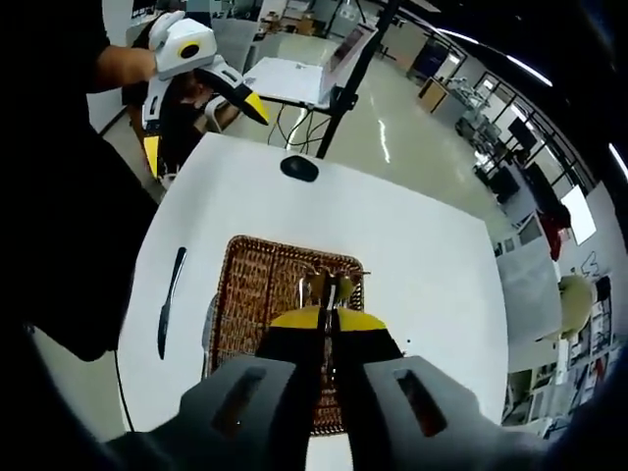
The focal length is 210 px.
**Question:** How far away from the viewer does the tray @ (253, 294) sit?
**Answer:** Approx. 344 mm

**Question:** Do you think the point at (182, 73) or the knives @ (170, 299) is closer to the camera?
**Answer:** The point at (182, 73)

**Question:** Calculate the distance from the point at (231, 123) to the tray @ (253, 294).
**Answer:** Approx. 950 mm

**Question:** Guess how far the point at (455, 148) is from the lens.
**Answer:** Approx. 3520 mm

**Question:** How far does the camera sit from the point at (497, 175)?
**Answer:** Approx. 3029 mm

